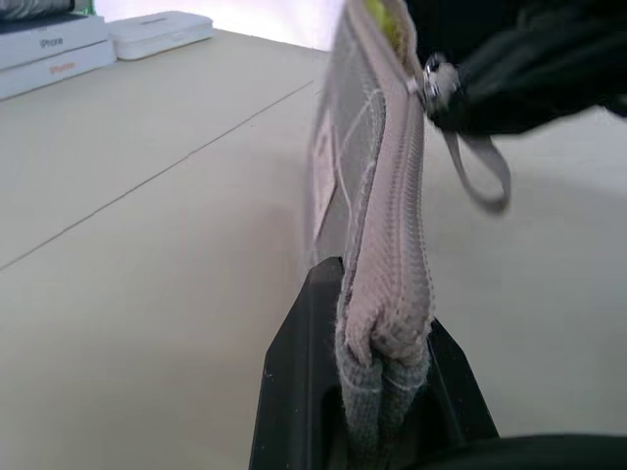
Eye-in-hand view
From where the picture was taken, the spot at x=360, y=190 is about 3.0 inches away.
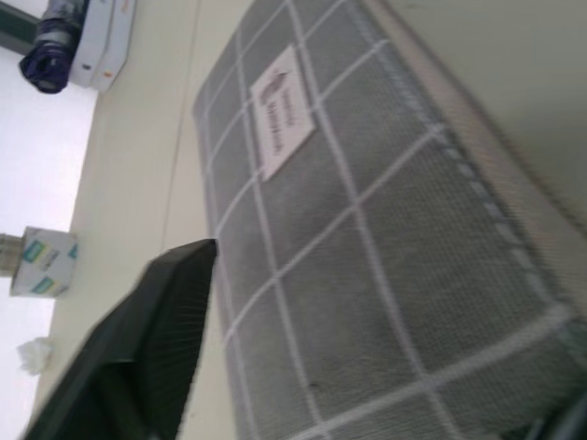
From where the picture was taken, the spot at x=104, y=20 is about 18.9 inches away.
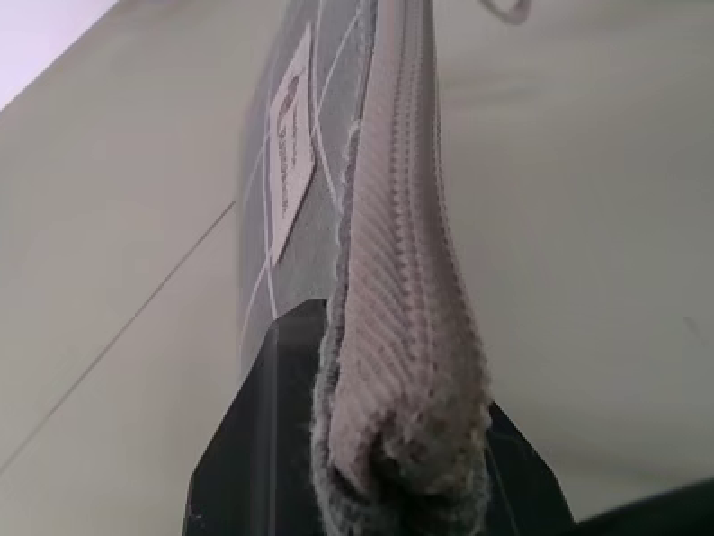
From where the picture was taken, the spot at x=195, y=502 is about 2.6 inches away.
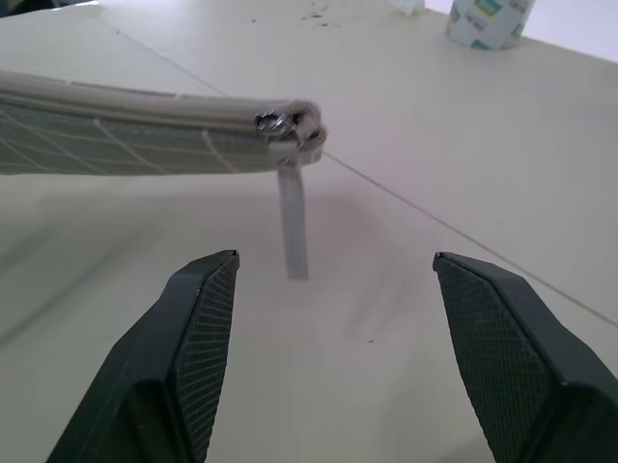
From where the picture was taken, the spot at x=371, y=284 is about 8.4 inches away.
